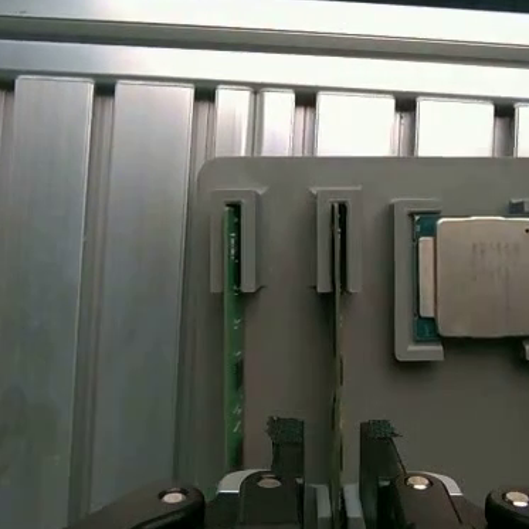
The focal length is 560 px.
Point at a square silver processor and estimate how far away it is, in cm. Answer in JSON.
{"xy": [487, 257], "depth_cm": 19.9}
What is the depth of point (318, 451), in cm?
20.7
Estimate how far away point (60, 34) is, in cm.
22.3
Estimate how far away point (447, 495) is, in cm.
10.2
